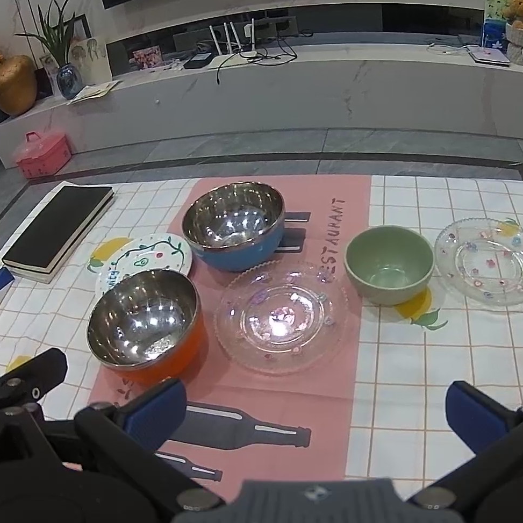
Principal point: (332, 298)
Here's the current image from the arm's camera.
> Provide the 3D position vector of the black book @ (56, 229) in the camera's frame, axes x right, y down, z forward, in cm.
-45.5, -10.1, 58.9
